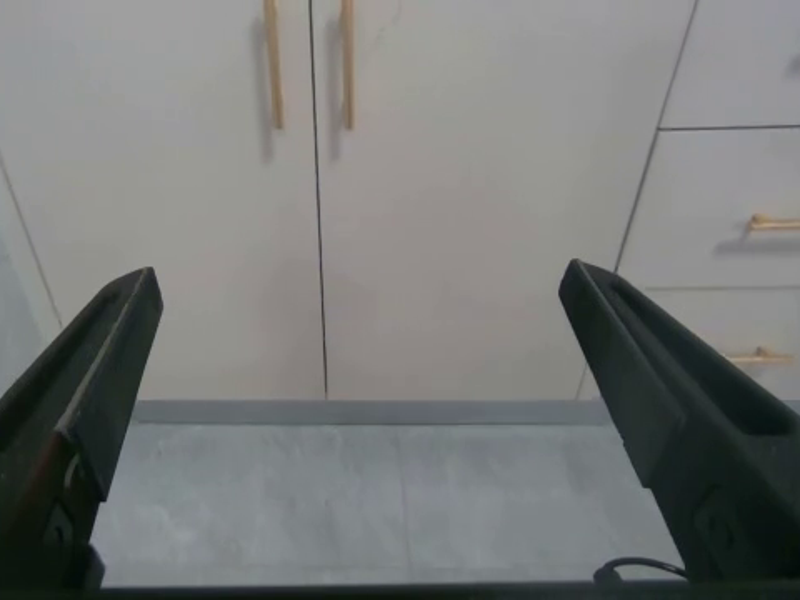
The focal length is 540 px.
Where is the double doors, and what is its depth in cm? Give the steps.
Position in the image: (492, 199)
Endpoints: (17, 200), (632, 200)
Apparent size = 632 − 17 = 615 px
Physical size ≈ 81.4 cm
Depth = focal length × physical size / apparent size = 540 × 81.4 / 615 = 71.5 cm
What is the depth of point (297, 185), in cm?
70.1
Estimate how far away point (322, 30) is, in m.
0.591
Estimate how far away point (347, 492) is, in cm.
91.8
